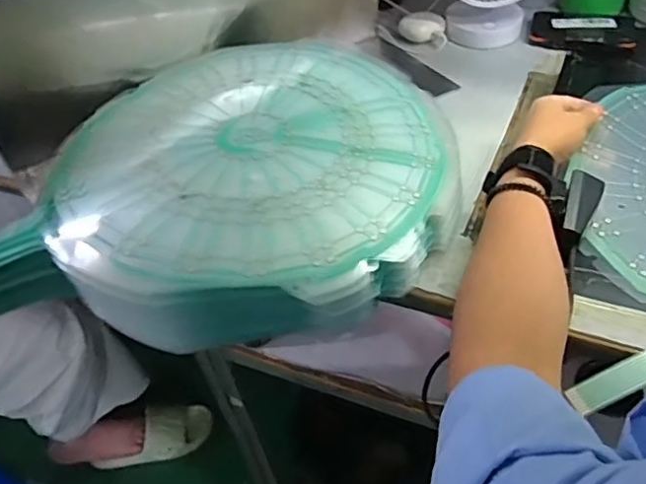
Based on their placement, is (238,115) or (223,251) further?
(238,115)

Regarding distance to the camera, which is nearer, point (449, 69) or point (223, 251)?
point (223, 251)

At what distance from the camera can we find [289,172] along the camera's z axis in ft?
1.679

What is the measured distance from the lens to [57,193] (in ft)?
1.686

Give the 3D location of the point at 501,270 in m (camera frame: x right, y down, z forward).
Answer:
(0.134, 0.021, 0.441)

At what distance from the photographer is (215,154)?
0.527 m

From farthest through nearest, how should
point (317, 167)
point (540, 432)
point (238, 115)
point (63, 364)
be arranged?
point (63, 364) > point (238, 115) > point (317, 167) > point (540, 432)

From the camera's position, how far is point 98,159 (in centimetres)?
54.6

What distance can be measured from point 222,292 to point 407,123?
0.254 m

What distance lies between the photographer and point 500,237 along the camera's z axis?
460 millimetres

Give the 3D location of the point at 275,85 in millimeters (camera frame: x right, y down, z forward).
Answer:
(-47, -156, 600)

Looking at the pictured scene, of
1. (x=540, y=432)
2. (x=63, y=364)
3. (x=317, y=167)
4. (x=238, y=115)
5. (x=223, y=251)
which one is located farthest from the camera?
(x=63, y=364)

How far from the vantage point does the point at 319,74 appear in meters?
0.619

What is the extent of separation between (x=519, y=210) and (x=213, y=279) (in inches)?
9.60

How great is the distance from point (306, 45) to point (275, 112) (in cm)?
12.9

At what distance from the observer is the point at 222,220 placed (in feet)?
1.551

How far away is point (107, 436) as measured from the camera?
4.023 feet

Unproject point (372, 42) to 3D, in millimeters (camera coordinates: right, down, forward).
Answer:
(68, -273, 820)

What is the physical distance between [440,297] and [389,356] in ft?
0.695

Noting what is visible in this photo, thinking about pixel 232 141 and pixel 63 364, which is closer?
pixel 232 141

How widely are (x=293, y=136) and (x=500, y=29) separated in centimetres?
38.2

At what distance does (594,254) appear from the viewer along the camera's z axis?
496 millimetres

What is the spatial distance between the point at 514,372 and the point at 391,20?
627 millimetres
